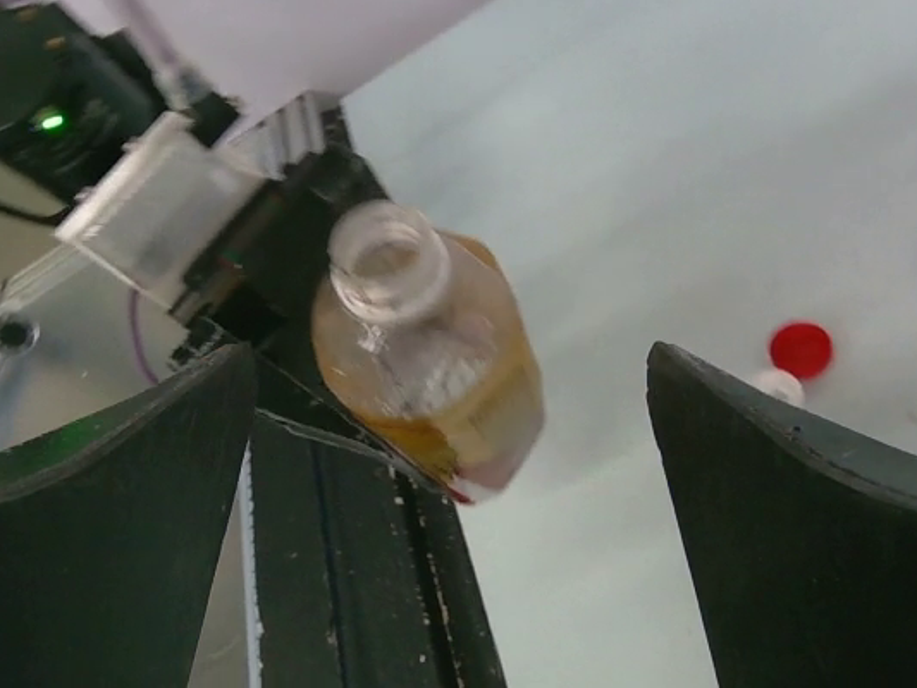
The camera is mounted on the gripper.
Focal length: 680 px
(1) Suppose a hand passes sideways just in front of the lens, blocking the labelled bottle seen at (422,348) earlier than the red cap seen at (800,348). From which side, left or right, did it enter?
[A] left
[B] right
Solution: A
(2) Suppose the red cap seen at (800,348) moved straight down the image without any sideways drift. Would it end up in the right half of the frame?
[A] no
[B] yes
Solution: B
